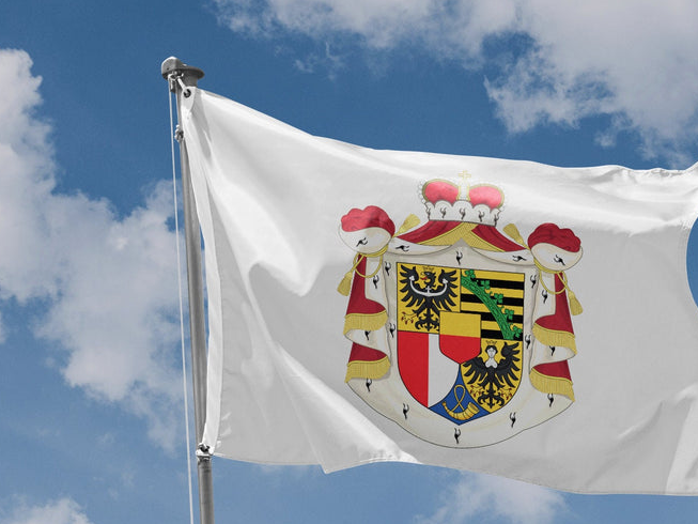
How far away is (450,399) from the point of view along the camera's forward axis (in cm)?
1338

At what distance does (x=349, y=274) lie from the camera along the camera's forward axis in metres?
13.5

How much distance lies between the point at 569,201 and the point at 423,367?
281cm

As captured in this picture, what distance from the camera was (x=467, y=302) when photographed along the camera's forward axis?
13741 mm

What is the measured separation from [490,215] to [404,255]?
1.18 m

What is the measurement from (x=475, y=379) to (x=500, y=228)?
1.81 meters

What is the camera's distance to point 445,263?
544 inches

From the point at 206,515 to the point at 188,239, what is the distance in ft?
9.19

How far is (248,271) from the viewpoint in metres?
13.1

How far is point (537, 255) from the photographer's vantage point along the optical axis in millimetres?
14160

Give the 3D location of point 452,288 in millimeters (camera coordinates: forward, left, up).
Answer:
(13725, -1138, -287)

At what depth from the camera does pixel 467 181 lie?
14283 millimetres

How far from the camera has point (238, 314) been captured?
12989 millimetres

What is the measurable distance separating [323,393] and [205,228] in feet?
7.03

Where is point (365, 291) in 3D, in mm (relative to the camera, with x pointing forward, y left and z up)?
(13501, -173, -316)

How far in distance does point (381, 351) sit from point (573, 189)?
10.7 feet

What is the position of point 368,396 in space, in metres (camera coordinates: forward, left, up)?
(13.16, -0.20, -1.41)

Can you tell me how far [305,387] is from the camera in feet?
42.4
